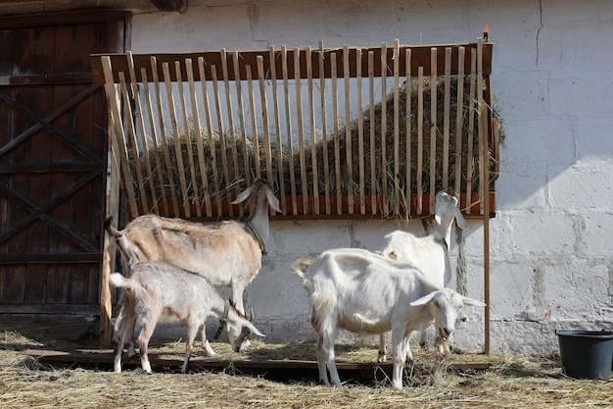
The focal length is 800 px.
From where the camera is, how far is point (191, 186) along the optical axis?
871 centimetres

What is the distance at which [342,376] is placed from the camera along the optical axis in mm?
7293

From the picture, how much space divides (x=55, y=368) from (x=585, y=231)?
17.8 feet

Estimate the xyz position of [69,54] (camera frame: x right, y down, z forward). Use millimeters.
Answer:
(-2839, -1791, 9516)

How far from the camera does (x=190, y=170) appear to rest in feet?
28.0

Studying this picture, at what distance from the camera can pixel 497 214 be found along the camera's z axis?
8453 millimetres

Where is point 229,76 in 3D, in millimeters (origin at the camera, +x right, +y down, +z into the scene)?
(-799, -1323, 8273)

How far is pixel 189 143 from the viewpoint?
27.4 feet

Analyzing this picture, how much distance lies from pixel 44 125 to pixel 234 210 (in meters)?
2.62

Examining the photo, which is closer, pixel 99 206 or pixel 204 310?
pixel 204 310

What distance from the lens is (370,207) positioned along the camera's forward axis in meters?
8.47

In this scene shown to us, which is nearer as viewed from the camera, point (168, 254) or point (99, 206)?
point (168, 254)

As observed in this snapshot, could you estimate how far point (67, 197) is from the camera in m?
9.32

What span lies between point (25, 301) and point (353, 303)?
4.60m

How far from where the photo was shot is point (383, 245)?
842 centimetres

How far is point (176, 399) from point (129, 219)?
3686mm

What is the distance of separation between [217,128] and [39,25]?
2.70 m

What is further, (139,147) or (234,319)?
(139,147)

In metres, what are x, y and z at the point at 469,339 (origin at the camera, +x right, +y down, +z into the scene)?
(1.71, 1.42, 8.36)

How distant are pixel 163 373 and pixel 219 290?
2.21 metres

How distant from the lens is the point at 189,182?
8719 millimetres
